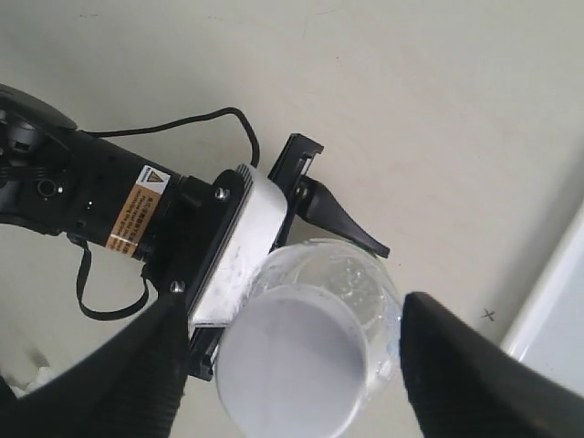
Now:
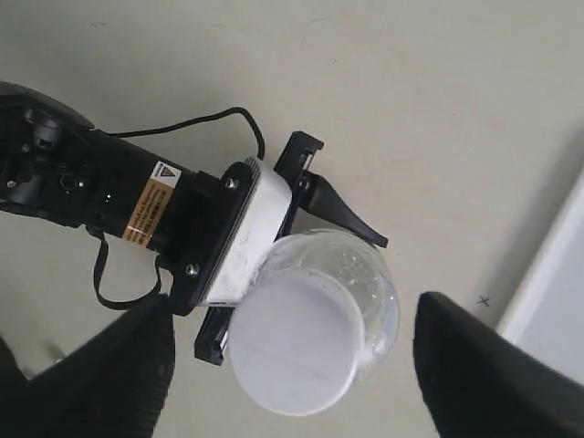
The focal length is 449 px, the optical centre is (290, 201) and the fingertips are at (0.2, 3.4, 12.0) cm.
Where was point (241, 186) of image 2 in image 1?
[232, 196]
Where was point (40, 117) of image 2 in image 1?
[14, 118]
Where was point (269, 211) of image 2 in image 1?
[262, 224]
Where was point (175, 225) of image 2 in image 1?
[162, 234]
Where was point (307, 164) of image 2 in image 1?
[305, 169]
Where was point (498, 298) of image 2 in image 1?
[504, 313]
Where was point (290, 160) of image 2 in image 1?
[287, 165]
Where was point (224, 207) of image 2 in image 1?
[214, 218]
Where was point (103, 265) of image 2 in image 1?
[86, 275]
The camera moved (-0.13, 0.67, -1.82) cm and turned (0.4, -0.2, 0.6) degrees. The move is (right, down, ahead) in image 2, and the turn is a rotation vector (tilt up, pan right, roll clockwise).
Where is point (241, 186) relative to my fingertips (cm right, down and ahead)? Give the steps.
Match in image 1: (232, 196)
Lens distortion: small
Without the rotation = (232, 196) rotated by (-0.4, 0.2, -0.6) degrees = (234, 200)
Disparity in y = 200 - 186 = 14 px
Pixels from centre = 200 - 201 = -1 px
Depth = (focal length · move down - pixels from centre · move ahead) / disparity = (449 · 0.67 - (-1) · (-1.82)) / 14 = (300.83 - 1.82) / 14 = 299.01 / 14 = 21.4 cm
Right of the camera = (x - centre x) · depth / focal length = (241 - 290) · 21.4 / 449 = -2.3 cm
Down from the camera = (y - centre y) · depth / focal length = (186 - 201) · 21.4 / 449 = -0.7 cm
Offset = (right, down, depth) - fingertips = (-2.3, -0.7, 21.4) - (0.2, 3.4, 12.0) = (-2.5, -4.1, 9.4) cm
Between the fingers? no
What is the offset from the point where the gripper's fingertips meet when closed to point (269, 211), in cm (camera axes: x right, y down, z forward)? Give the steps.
Match in image 1: (262, 224)
Lens distortion: small
Without the rotation = (262, 224) rotated by (-0.4, 0.2, -0.6) degrees = (264, 227)
Disparity in y = 227 - 211 = 16 px
Pixels from centre = 227 - 201 = 26 px
Depth = (focal length · move down - pixels from centre · move ahead) / disparity = (449 · 0.67 - 26 · (-1.82)) / 16 = (300.83 - (-47.32)) / 16 = 348.15 / 16 = 21.8 cm
Right of the camera = (x - centre x) · depth / focal length = (269 - 290) · 21.8 / 449 = -1.0 cm
Down from the camera = (y - centre y) · depth / focal length = (211 - 201) · 21.8 / 449 = 0.5 cm
Offset = (right, down, depth) - fingertips = (-1.0, 0.5, 21.8) - (0.2, 3.4, 12.0) = (-1.2, -2.9, 9.8) cm
Between the fingers? no
